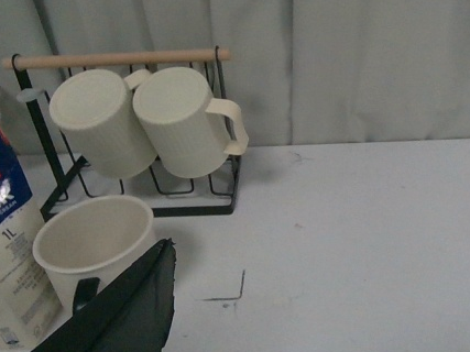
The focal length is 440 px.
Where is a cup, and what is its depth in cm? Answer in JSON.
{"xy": [93, 240], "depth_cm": 40.6}
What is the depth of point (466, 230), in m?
0.480
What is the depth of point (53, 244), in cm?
36.5
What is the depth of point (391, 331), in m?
0.374
